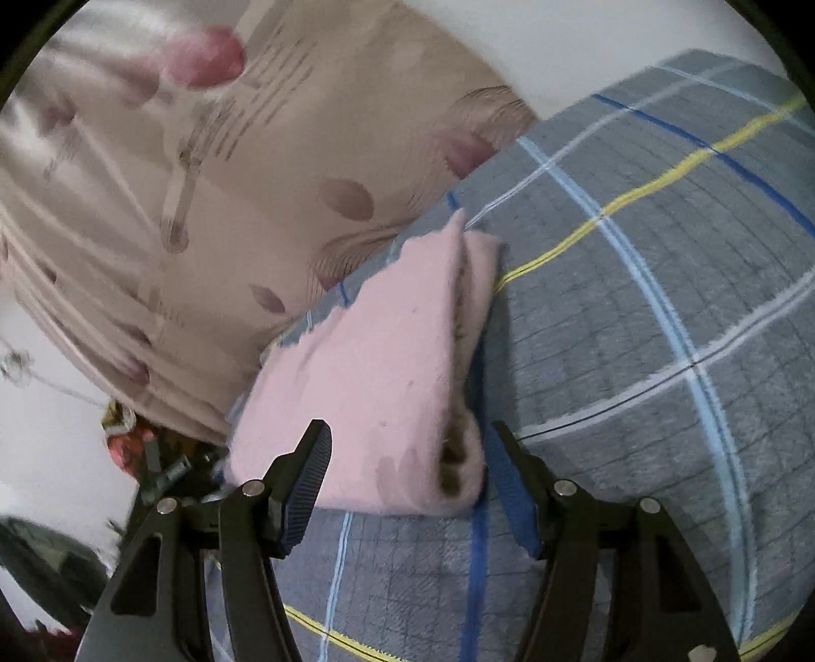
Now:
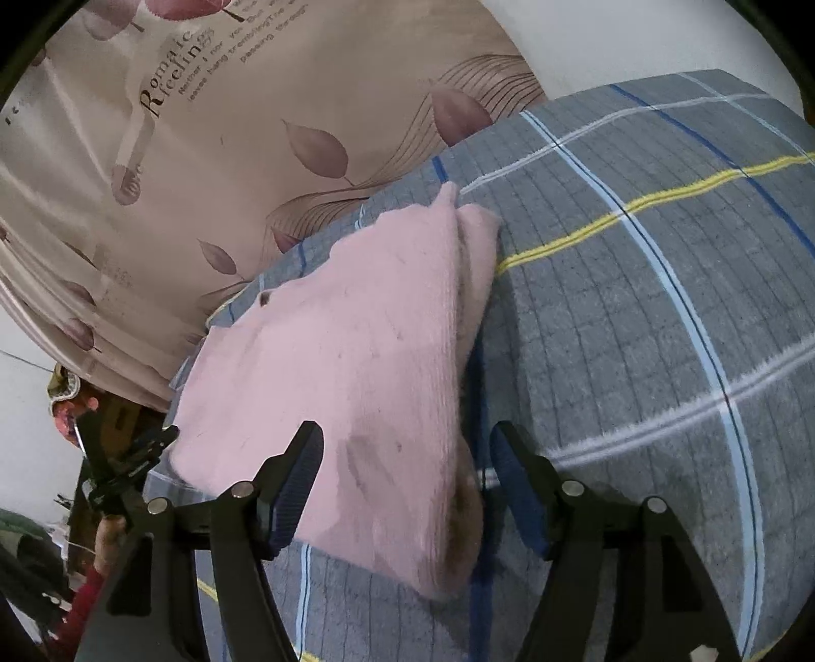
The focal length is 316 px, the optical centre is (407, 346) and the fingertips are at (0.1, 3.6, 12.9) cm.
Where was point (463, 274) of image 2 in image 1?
[465, 291]
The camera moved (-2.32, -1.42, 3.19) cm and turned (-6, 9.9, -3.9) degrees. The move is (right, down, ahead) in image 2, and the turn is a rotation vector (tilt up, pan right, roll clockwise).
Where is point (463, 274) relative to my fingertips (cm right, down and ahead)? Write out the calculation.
In image 1: (465, 291)
Lens distortion: small
With the camera's turn undone = (465, 291) rotated by (6, -9.9, 3.9) degrees = (415, 260)
Parallax in x = 415 − 463 = -48 px
Pixels from centre = 415 − 407 = 8 px
Depth = (focal length × move right − pixels from centre × move ahead) ÷ parallax = (316 × (-2.32) − 8 × 3.19) ÷ (-48) = (-733.12 − 25.52) ÷ (-48) = -758.64 ÷ (-48) = 15.8 cm
Right of the camera = (x − centre x) × depth ÷ focal length = (463 − 407) × 15.8 ÷ 316 = 2.8 cm
Down from the camera = (y − centre y) × depth ÷ focal length = (274 − 346) × 15.8 ÷ 316 = -3.6 cm
Offset = (right, down, depth) − fingertips = (2.8, -3.6, 15.8) − (0.1, 3.6, 12.9) = (2.7, -7.2, 2.9) cm
If I closed now, would that point be between the fingertips? no
